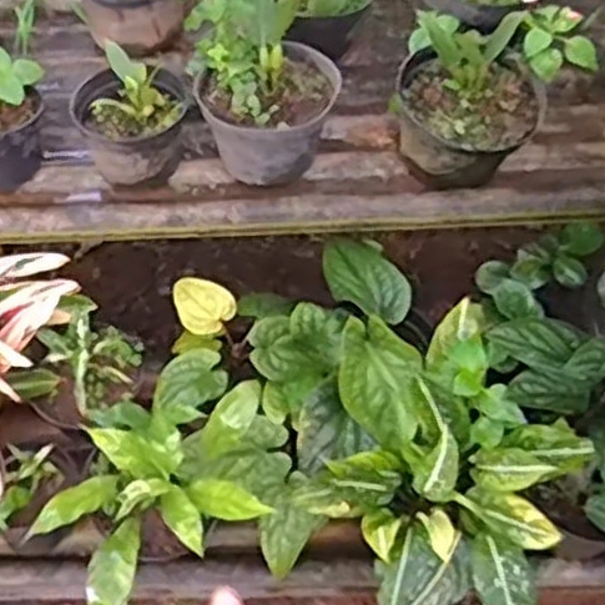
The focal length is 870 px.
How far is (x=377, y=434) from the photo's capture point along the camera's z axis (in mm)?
1100

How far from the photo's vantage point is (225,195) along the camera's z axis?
45.21 inches

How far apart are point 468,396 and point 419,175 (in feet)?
0.95

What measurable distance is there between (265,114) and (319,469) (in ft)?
1.43

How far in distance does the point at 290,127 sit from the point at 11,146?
351mm

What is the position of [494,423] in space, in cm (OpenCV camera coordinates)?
(21.4, 13.4, 107.3)

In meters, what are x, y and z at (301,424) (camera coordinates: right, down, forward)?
(-0.006, 0.148, 1.117)

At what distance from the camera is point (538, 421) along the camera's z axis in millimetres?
1094

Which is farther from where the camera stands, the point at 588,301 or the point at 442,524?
the point at 588,301

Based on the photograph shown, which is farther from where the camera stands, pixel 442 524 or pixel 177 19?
pixel 177 19

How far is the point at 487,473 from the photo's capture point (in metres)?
1.11

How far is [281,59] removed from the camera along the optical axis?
1.08 meters

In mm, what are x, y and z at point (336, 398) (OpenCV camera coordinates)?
(37, 115, 1122)

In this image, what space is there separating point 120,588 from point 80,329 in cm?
35.6

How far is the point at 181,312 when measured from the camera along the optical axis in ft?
3.98

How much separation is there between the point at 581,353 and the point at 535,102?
30.4cm

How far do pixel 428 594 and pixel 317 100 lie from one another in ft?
1.93

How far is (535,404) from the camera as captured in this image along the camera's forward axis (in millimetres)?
1075

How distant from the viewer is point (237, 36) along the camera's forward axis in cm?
107.7

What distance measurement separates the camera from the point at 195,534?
3.202ft

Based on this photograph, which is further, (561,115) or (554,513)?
(561,115)
